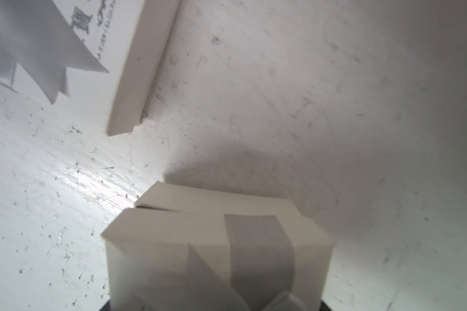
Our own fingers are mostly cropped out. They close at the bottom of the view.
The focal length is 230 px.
Operator question: how far should I jog the arm left/right and up/down to center on the grey satin bow at column 15, row 24? Answer in cm. Tell me briefly. -> It needs 6.5 cm left and 9.4 cm up.
How far must the end effector move forward until its tips are level with the grey satin bow at column 15, row 24? Answer in cm. Tell me briefly. -> That'd be 2.3 cm.
